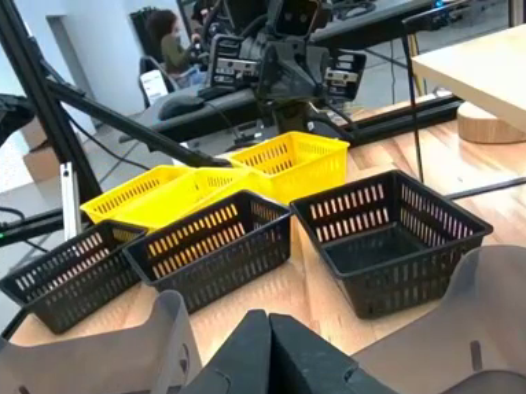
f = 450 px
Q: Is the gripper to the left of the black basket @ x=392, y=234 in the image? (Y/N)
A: Y.
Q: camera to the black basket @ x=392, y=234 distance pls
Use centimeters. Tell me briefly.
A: The depth is 44.1 centimetres.
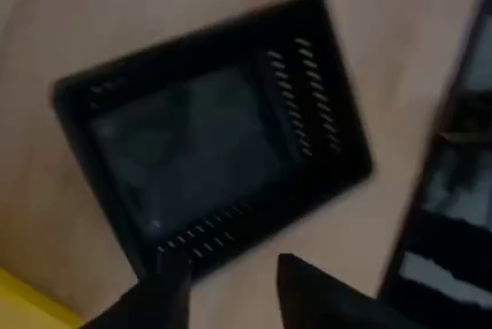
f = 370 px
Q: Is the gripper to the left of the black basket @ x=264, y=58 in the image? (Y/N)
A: Y.
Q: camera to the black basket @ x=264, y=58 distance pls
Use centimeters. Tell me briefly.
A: The depth is 26.0 centimetres.
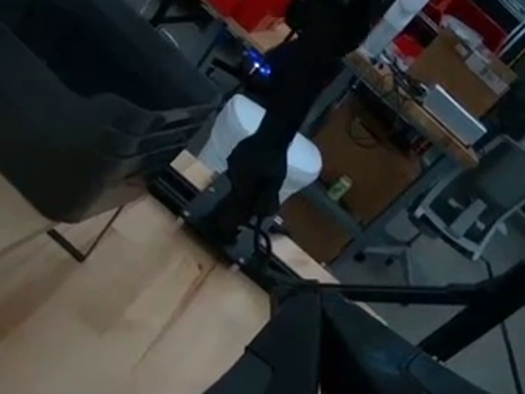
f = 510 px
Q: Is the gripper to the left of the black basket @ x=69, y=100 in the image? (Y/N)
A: N.
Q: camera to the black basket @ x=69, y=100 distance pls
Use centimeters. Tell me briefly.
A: The depth is 35.1 centimetres.
